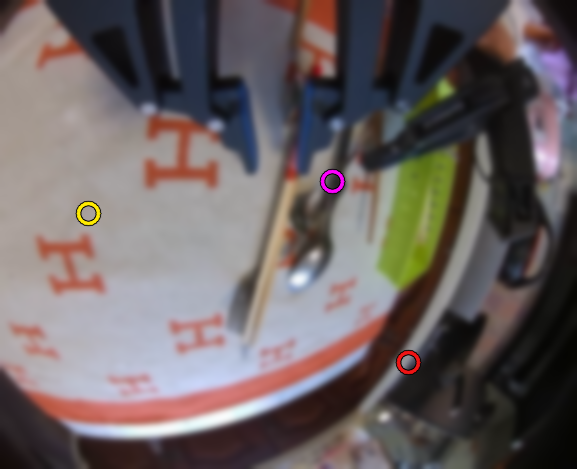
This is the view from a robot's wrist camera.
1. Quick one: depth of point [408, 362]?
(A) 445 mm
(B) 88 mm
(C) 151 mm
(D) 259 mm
(A) 445 mm
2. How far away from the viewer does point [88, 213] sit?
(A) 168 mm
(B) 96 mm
(B) 96 mm
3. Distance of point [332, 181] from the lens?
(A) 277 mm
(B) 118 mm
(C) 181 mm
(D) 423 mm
(C) 181 mm
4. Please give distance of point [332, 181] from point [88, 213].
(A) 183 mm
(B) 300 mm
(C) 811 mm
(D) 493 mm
(A) 183 mm
